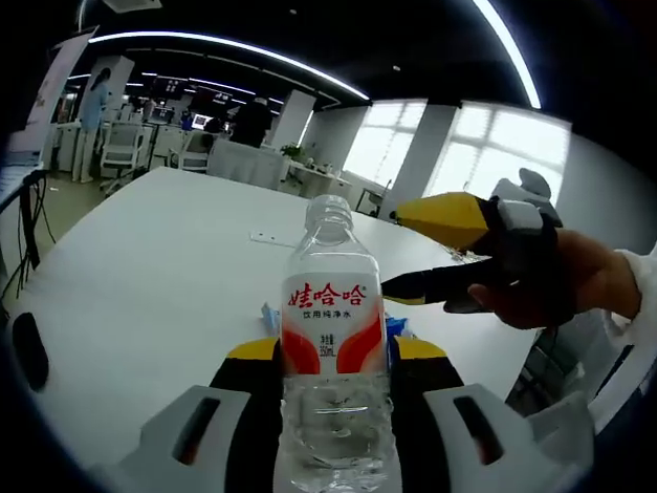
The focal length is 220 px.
Question: Is the separation between pixel (x=239, y=142) and the camera under 5.2 m? Reply YES or NO.
Answer: YES

Question: Tell me how far into the scene pixel (x=377, y=149) sits, measured from the camera.
Answer: 3.86 m

Question: Distance from camera: which is greater, pixel (x=289, y=118) or pixel (x=360, y=404)?
Answer: pixel (x=289, y=118)

Question: How far from pixel (x=289, y=118) is pixel (x=239, y=142)?
Answer: 3.56 m

Question: Pixel (x=284, y=97): how much farther than pixel (x=414, y=126)?
Answer: 1.91 m

Question: Estimate how far from the lens pixel (x=356, y=303) is.
Answer: 0.09 m

Question: Distance, pixel (x=356, y=303) to pixel (x=360, y=404)?
Answer: 0.04 m

Question: If I drew a straight line from pixel (x=284, y=97) to pixel (x=377, y=149), how long would it be?
Answer: 3.37 m

